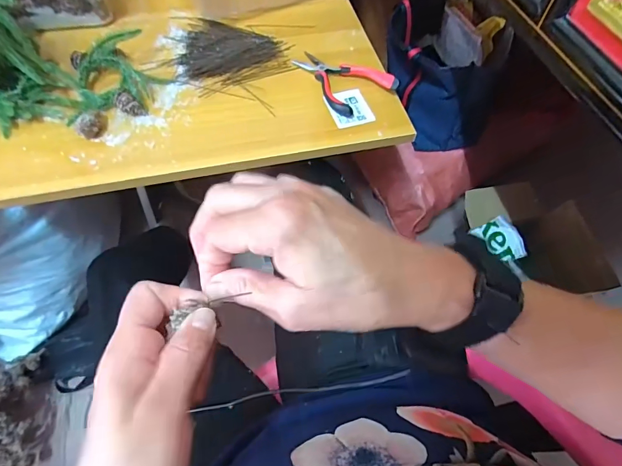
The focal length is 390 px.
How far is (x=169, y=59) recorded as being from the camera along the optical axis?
1.696 feet

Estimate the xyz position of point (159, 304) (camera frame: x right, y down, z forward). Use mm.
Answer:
(-84, 40, 214)

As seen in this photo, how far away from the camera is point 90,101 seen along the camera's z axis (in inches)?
18.09

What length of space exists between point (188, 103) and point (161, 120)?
4.1cm

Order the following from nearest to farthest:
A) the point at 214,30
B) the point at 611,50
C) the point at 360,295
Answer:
the point at 360,295 → the point at 611,50 → the point at 214,30

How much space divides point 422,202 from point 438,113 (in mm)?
201

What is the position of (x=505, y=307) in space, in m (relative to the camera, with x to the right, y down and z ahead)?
(0.096, 0.037, 0.190)

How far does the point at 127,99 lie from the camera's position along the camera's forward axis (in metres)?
0.449

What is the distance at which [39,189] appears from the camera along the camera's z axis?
0.409 meters

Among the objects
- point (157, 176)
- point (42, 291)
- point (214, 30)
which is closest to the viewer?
point (157, 176)

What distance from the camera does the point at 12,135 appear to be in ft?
1.458

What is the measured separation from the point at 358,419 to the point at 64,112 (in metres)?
0.456

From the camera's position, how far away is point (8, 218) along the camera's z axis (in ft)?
1.992

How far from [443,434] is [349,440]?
0.233ft

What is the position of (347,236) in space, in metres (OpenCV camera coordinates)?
(0.018, 0.001, 0.186)

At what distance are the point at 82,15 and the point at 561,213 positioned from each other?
0.823 meters

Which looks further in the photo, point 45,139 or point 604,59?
point 45,139

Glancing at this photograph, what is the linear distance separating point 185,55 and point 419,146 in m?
0.524

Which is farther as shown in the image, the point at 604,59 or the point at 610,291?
the point at 610,291

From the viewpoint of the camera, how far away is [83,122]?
0.428m

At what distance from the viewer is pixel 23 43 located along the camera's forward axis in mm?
428

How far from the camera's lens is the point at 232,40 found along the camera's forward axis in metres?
0.533

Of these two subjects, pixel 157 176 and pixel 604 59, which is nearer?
pixel 604 59
